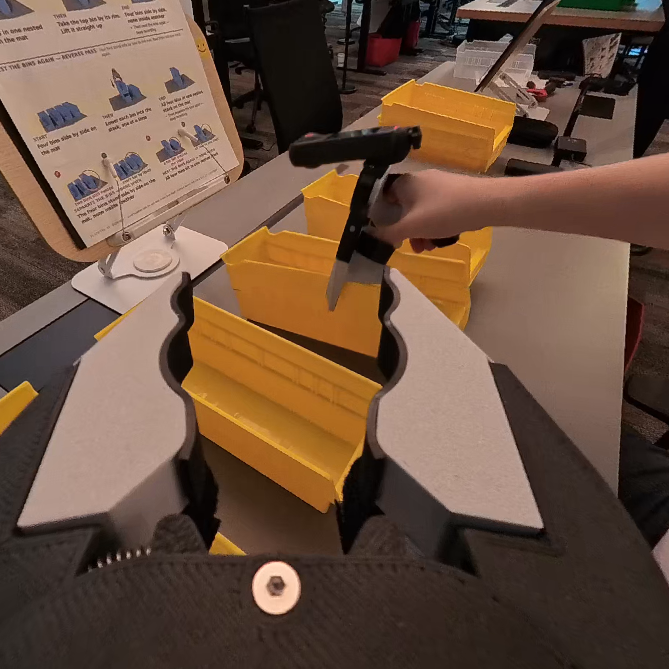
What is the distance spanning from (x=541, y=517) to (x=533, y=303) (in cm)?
64.3

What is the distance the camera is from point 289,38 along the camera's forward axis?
1124mm

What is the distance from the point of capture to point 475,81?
1639 mm

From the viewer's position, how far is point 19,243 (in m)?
1.800

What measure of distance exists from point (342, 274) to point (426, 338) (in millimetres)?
334

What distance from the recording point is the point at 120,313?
1.822 ft

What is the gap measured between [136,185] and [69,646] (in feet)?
1.741

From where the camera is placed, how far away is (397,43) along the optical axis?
4.320m

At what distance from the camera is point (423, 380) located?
0.294 ft

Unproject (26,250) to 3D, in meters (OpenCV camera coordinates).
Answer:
(-1.496, -0.418, 1.767)

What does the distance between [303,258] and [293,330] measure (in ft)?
0.339

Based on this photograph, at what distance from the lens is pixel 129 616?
0.157 ft

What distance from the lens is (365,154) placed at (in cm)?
38.8

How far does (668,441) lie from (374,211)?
1.135 meters

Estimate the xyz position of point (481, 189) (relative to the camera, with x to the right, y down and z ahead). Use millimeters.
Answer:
(128, -133, 367)

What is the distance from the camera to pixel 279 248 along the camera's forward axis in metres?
0.561

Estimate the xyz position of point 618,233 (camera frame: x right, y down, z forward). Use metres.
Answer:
(0.234, -0.089, 0.363)

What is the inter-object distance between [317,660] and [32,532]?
45 millimetres
